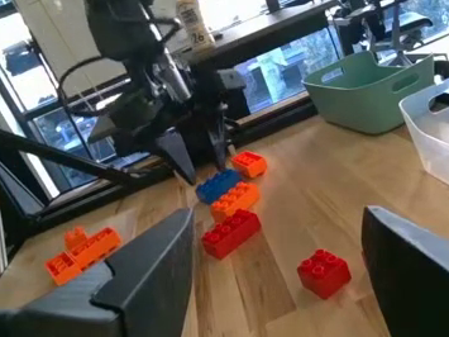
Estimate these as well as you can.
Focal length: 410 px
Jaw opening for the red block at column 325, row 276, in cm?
3.9 cm
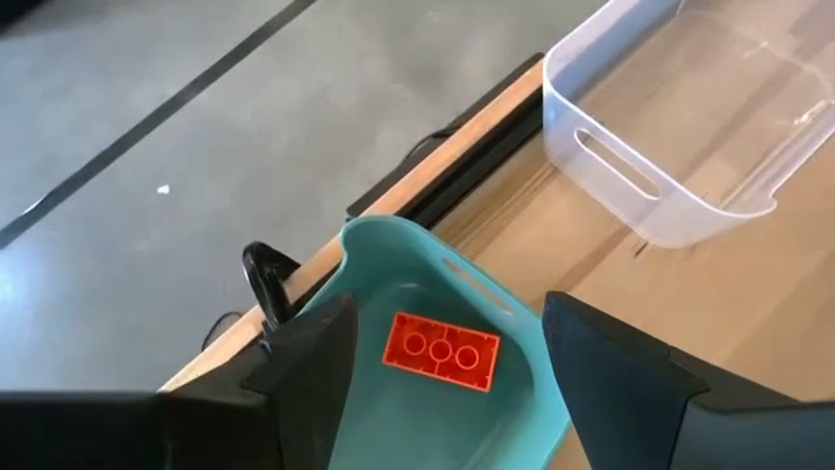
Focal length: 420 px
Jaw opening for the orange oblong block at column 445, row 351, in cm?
3.2 cm
